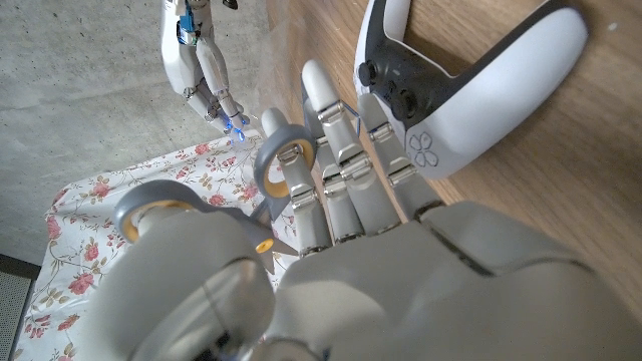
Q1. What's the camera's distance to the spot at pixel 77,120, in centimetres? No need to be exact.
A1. approximately 83 centimetres

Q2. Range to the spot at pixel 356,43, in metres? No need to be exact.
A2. approximately 0.29 metres

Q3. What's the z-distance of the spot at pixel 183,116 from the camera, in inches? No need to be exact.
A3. approximately 38 inches

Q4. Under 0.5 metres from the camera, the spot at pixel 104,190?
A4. no

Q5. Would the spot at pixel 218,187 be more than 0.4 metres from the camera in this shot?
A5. yes

